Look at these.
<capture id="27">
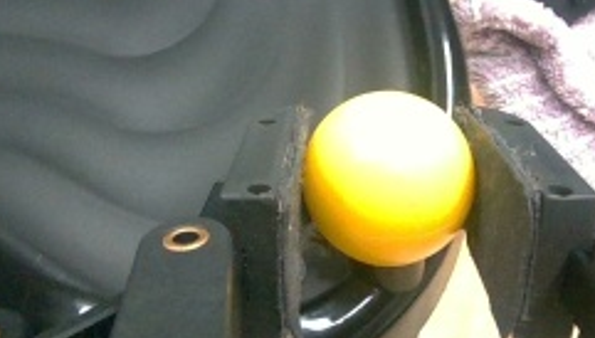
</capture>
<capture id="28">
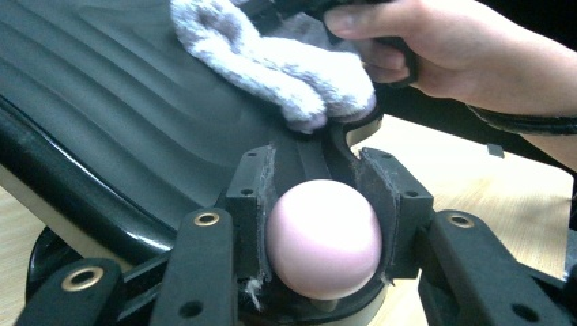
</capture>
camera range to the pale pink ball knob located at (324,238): 7.6cm
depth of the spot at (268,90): 19.5cm
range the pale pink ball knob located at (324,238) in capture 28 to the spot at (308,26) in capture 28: 17.5cm
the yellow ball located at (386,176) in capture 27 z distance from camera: 8.8cm
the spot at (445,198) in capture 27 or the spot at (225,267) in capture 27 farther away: the spot at (445,198) in capture 27
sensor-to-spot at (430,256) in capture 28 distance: 7.1cm
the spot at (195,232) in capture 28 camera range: 6.7cm
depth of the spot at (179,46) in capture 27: 18.8cm
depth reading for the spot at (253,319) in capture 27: 7.9cm
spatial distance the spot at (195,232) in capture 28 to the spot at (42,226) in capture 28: 27.2cm
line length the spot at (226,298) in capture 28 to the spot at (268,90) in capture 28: 16.2cm
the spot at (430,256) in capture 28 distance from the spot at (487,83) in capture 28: 19.4cm
